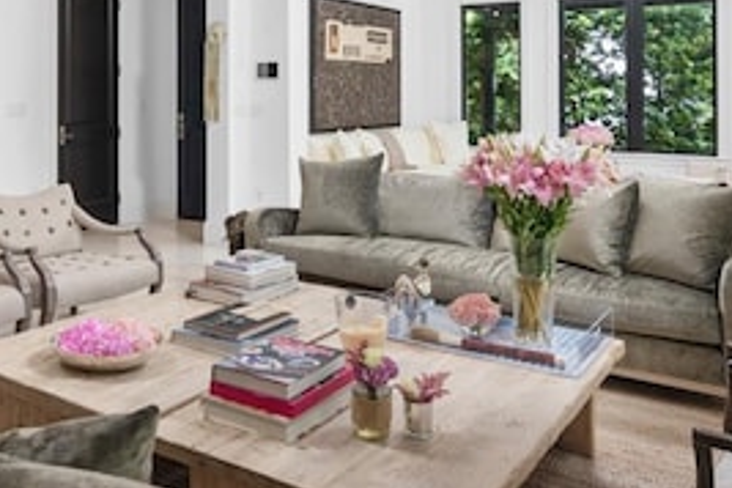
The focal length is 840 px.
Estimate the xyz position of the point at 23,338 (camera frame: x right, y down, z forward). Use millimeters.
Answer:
(-1118, 312, 2658)

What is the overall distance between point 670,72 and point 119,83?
5173 millimetres

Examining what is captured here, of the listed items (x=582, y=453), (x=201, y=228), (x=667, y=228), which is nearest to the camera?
(x=582, y=453)

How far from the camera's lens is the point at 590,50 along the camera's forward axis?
8.62 metres

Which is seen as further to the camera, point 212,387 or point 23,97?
point 23,97

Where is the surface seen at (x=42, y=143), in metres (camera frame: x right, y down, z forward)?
(-2.73, -0.83, 6.70)

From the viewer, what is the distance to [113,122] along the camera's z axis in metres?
7.46

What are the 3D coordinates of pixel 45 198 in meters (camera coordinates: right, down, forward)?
(-1.70, -0.23, 4.24)

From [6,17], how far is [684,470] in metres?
5.52

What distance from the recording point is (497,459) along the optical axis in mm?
2092

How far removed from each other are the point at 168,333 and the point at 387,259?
1698 mm

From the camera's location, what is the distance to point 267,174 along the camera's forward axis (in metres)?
6.53

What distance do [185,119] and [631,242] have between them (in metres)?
4.92

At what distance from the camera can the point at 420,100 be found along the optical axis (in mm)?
9201

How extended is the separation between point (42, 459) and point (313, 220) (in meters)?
3.79

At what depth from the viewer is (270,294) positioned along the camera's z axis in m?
3.36

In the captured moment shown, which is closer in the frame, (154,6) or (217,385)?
(217,385)

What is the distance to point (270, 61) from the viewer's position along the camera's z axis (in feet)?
20.7

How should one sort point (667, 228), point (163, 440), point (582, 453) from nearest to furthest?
point (163, 440)
point (582, 453)
point (667, 228)

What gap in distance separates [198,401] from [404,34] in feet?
22.8

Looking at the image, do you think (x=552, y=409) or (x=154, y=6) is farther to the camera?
(x=154, y=6)

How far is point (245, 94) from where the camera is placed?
6373 millimetres

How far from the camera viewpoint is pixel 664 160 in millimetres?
8404
